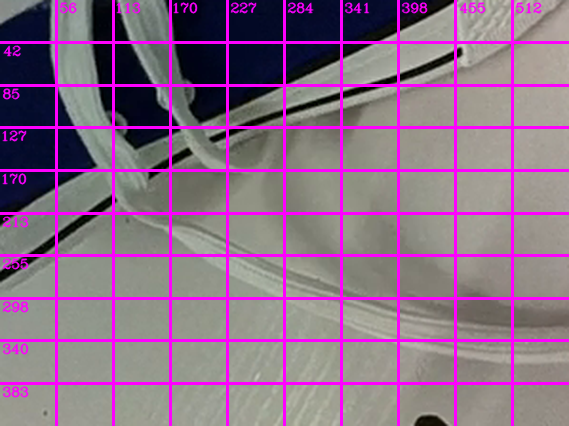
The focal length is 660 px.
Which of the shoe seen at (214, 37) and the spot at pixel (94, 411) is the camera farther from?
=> the spot at pixel (94, 411)
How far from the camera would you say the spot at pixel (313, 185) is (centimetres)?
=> ~20.6 centimeters
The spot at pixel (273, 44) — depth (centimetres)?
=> ~14.0 centimeters
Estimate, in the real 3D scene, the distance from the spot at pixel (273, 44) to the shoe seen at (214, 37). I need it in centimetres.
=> ~1.3 centimeters
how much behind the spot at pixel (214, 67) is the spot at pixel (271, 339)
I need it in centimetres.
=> ~6.5 centimeters
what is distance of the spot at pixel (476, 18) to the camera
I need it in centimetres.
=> ~16.1 centimeters
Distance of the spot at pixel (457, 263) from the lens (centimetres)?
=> ~18.0 centimeters
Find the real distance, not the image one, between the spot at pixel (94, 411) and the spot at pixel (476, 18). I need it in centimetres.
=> ~18.8 centimeters
